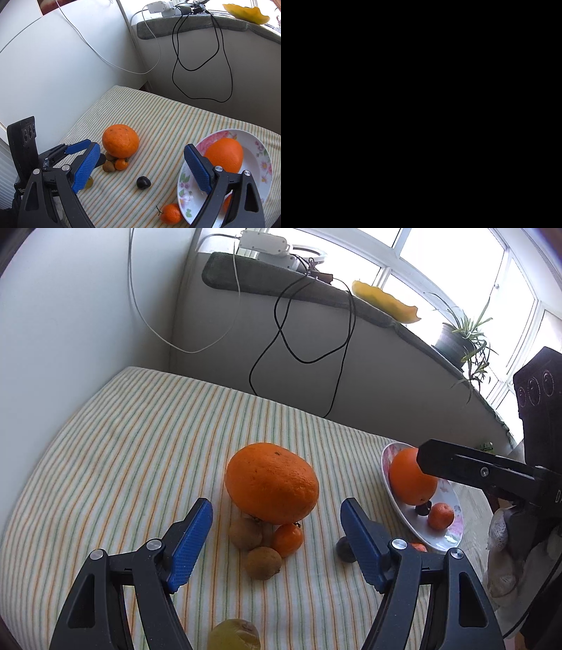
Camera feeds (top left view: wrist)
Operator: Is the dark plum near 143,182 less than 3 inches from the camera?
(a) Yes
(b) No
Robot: b
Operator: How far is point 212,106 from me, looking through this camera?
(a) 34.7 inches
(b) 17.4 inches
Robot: b
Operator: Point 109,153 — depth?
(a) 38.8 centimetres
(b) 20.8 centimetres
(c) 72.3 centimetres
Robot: b
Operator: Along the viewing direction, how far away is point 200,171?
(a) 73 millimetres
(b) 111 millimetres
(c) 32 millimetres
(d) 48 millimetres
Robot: a
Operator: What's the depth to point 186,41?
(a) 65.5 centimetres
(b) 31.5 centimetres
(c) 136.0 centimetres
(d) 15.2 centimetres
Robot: b
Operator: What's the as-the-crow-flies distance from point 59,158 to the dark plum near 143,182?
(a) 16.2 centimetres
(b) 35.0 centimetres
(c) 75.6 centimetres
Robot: a
